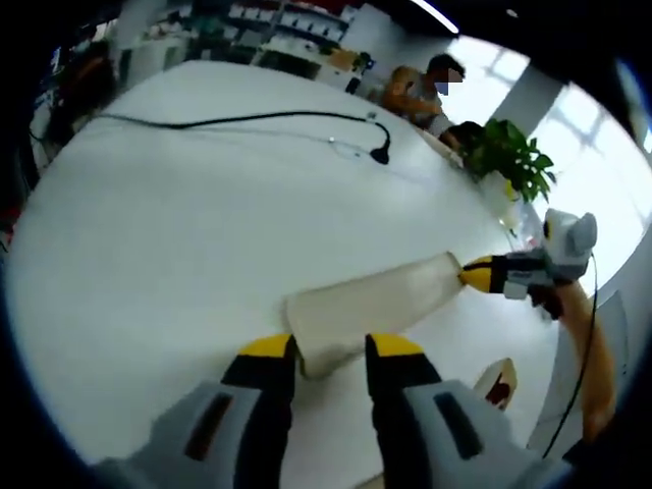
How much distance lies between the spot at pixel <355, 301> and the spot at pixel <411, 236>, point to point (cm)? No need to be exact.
13 centimetres

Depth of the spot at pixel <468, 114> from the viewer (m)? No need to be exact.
2.11 metres

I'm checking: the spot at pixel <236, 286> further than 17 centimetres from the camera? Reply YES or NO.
NO

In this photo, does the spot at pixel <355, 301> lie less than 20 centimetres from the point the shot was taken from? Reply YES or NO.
YES

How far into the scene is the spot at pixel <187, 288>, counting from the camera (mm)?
109 millimetres

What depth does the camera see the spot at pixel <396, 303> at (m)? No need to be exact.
0.17 metres

